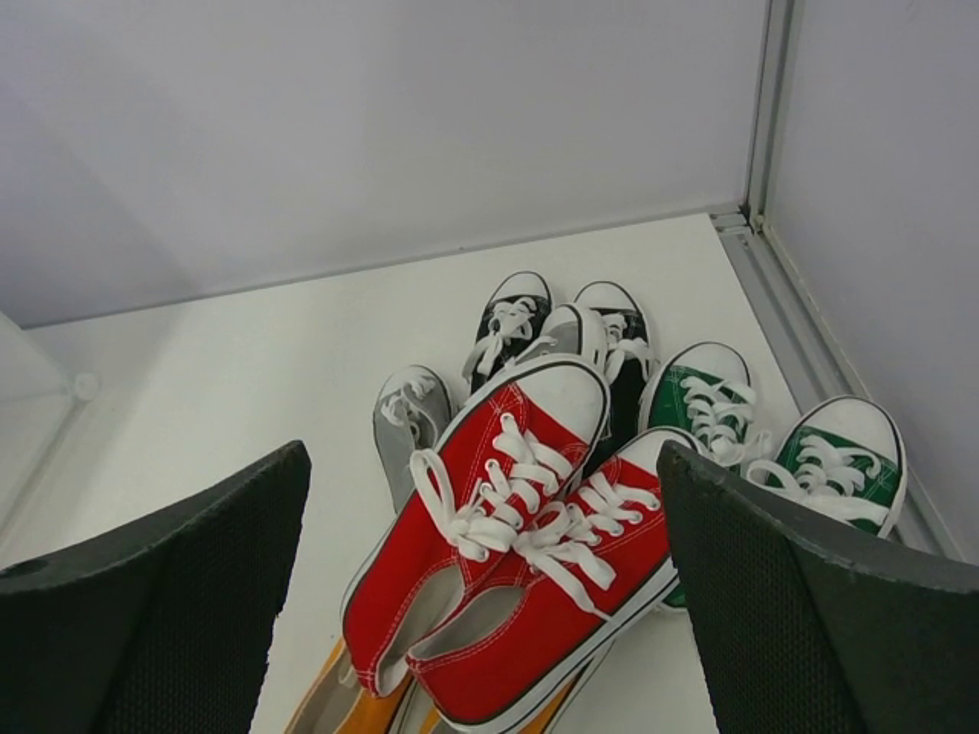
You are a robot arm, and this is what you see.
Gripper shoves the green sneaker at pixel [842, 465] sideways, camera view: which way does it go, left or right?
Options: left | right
right
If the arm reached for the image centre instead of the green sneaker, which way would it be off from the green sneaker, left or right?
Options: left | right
left
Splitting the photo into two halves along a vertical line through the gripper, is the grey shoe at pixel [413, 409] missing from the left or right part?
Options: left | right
right
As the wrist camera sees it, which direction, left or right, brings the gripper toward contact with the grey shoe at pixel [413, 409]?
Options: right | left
left
